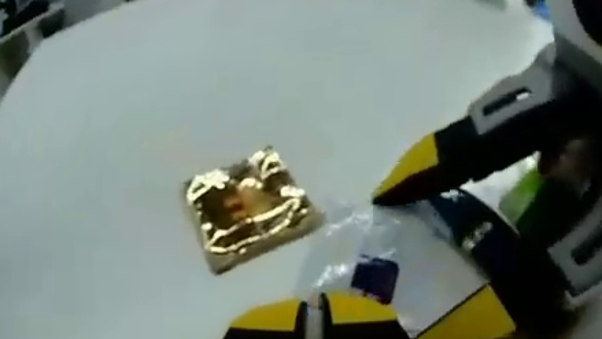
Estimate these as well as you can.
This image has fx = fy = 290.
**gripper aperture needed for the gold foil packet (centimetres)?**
It's about 6.2 cm across.

